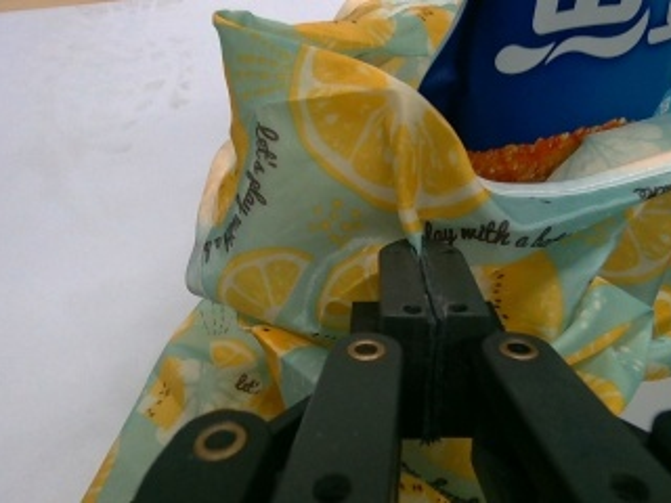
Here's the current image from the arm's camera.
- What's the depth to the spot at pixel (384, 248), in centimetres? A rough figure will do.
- 11 cm
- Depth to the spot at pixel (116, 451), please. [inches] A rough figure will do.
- 6 in
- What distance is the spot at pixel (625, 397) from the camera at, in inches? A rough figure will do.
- 5 in
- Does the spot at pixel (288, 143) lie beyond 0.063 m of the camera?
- yes
